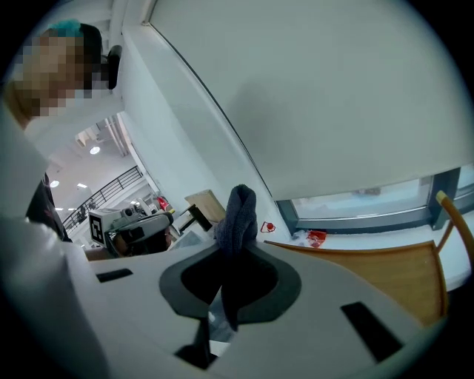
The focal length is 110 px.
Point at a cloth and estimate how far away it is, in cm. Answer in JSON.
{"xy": [238, 229], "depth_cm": 8.7}
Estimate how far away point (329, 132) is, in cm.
26.4
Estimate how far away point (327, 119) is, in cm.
24.9
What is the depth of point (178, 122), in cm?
38.2
